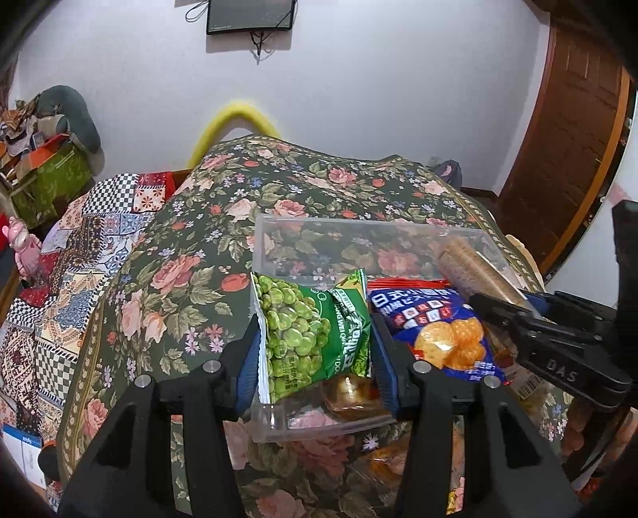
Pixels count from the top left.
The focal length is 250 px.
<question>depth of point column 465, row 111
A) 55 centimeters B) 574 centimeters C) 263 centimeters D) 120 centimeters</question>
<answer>D</answer>
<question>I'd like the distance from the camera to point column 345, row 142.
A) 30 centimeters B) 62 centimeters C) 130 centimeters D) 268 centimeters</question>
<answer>C</answer>
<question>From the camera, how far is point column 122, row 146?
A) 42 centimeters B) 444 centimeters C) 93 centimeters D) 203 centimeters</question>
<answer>C</answer>
